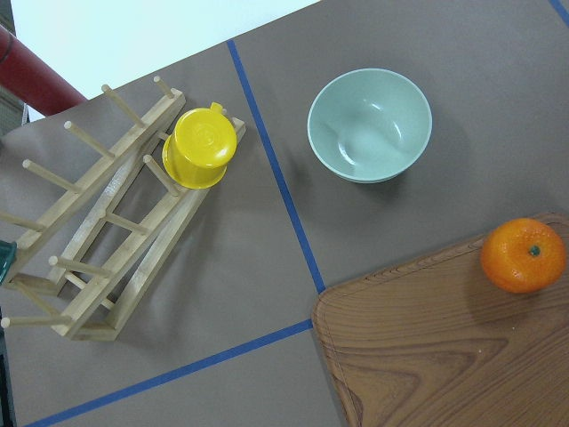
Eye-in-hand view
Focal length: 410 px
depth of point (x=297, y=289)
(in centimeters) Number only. 47.5
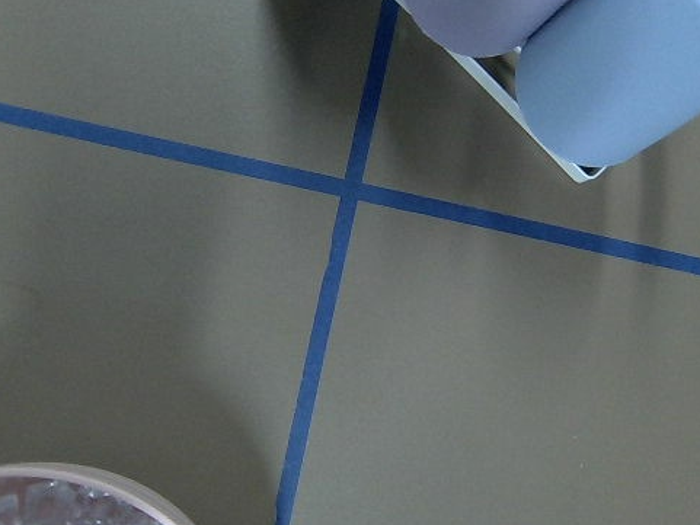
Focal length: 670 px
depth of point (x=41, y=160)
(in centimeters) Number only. 36.1
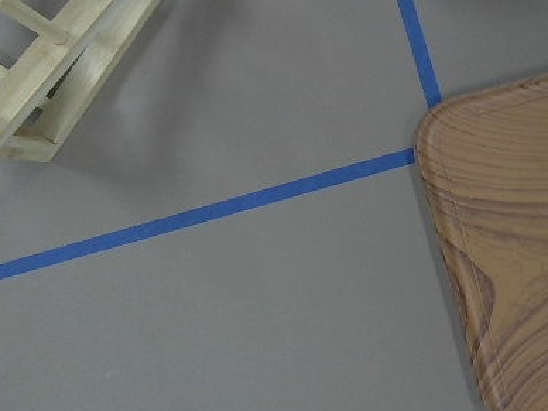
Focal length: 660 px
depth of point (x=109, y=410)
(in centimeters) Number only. 43.6
